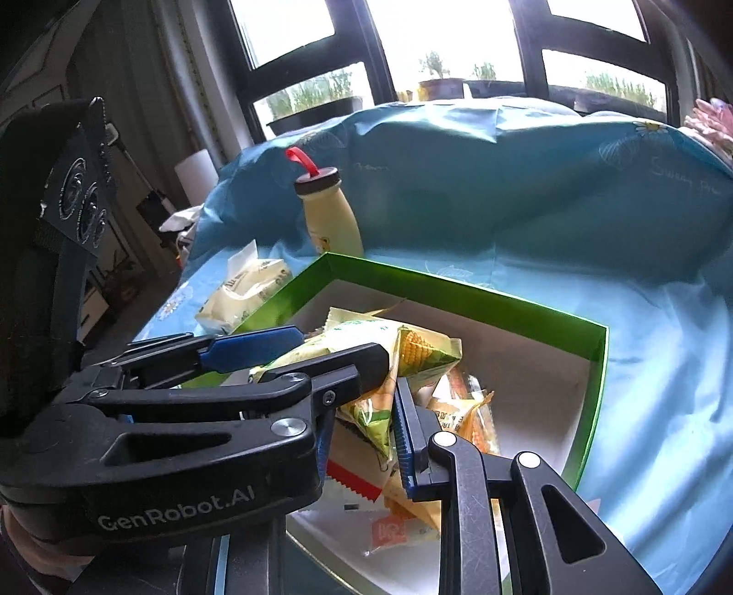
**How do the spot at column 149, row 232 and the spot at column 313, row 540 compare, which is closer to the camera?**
The spot at column 313, row 540.

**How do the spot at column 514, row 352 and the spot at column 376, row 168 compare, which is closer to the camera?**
The spot at column 514, row 352.

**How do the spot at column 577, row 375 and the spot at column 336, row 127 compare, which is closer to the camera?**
The spot at column 577, row 375.

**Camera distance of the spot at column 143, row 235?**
Roughly 63 inches.

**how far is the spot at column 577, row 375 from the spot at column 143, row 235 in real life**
Roughly 96 inches.

